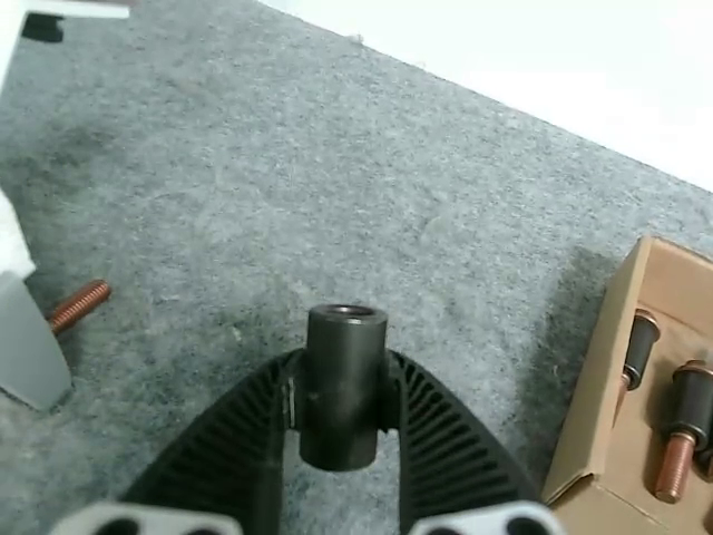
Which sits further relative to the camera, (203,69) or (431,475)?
(203,69)

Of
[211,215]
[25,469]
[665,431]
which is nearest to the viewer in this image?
[25,469]

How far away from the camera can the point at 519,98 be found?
41.3 centimetres

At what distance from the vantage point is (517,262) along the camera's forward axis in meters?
0.286

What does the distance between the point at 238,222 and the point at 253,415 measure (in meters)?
0.177

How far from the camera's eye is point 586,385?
21.6 centimetres

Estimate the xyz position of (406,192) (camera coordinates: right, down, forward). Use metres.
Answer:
(0.023, -0.047, 0.310)

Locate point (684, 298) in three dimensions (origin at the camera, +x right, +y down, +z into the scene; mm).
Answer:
(166, 16, 266)

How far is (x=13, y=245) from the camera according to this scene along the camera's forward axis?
0.135 meters

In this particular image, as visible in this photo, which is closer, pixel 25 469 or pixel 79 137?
pixel 25 469

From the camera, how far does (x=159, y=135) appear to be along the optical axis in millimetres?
301

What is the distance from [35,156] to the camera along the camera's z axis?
26.8cm

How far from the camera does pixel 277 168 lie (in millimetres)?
302

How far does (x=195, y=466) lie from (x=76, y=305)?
6.02 inches

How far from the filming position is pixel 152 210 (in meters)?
0.257

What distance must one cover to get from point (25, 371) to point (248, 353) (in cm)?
8.1

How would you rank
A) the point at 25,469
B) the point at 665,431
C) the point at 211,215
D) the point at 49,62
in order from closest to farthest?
the point at 25,469 → the point at 665,431 → the point at 211,215 → the point at 49,62

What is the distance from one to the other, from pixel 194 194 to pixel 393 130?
0.153 metres

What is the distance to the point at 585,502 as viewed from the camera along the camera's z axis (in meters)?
0.170

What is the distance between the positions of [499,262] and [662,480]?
0.128 metres

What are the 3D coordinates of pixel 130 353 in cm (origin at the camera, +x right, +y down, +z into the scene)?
(-9.5, 3.4, 20.1)

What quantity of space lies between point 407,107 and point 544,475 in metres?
0.277

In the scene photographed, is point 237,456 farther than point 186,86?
No
